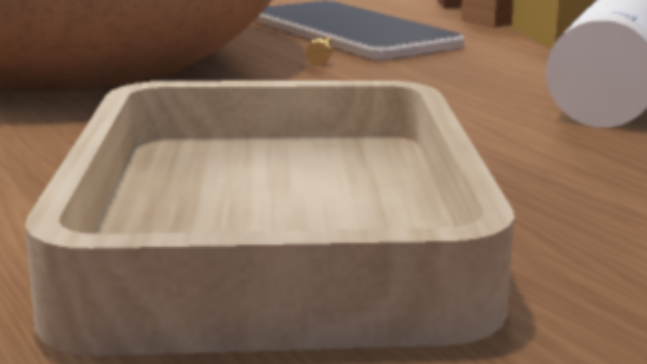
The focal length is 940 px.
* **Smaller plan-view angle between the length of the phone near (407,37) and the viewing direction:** 35°
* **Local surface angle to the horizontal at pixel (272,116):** 90°
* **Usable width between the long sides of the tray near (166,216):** 4 in
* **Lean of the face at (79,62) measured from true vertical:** 49°
